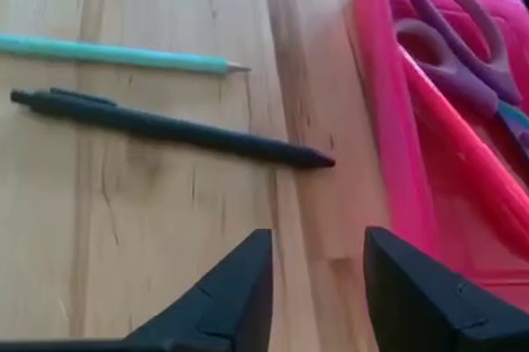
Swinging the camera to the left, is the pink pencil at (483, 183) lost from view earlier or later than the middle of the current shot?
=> Earlier.
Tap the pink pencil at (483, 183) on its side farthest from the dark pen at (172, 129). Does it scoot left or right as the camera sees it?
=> Left.
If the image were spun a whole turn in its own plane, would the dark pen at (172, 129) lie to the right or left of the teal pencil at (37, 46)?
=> Right.
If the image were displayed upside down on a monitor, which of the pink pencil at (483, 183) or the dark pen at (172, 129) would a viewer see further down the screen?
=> The dark pen.
